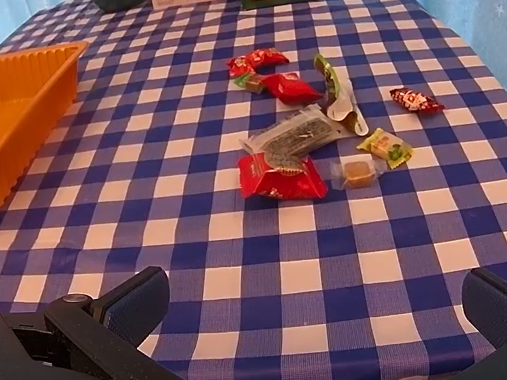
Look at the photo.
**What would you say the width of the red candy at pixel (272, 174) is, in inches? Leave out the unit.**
1.3

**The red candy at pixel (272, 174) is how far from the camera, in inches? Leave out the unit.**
13.5

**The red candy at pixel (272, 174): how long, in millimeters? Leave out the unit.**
64

